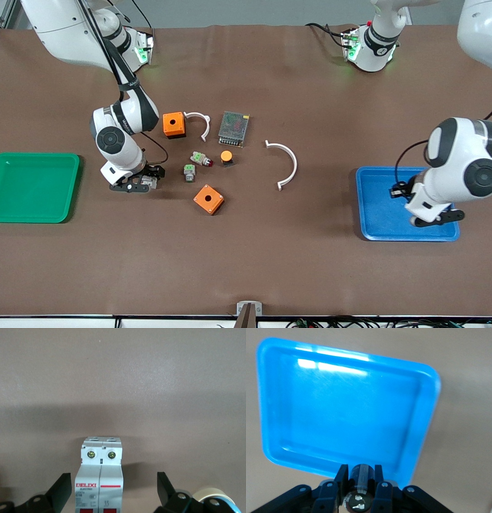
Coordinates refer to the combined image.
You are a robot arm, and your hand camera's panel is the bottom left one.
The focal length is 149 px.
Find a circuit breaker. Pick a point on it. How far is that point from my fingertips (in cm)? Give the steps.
Where the fingertips would meet: at (113, 475), depth ≈ 16.4 cm
Circuit breaker: at (100, 476), depth ≈ 11.3 cm
Forward = object depth - fingertip depth = 11.3 - 16.4 = -5.1 cm
Right of the fingertips ≈ -0.7 cm
Down from the fingertips ≈ -1.8 cm
Straight-line distance = sqrt(forward^2 + right^2 + down^2) = sqrt((-5.1)^2 + (-0.7)^2 + (-1.8)^2) = 5.5 cm
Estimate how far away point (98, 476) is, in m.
0.11
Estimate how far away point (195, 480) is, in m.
0.19
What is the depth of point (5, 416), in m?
0.16
